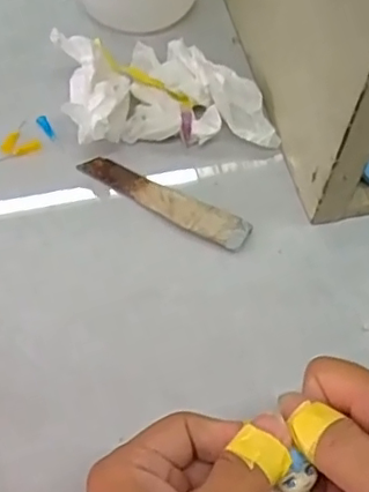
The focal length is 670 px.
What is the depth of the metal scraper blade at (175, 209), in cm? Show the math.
Endpoints: (80, 163), (246, 238)
Actual size ≈ 11.6 cm
Size in pixels = √((246 - 80)² + (238 - 163)²) = 182 px
Depth = focal length × actual size / size in pixels = 670 × 11.6 / 182 = 42.7 cm
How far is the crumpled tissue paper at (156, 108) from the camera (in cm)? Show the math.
Endpoints: (61, 107), (264, 112)
Actual size ≈ 13.6 cm
Size in pixels = √((264 - 61)² + (112 - 107)²) = 203 px
Depth = focal length × actual size / size in pixels = 670 × 13.6 / 203 = 44.9 cm
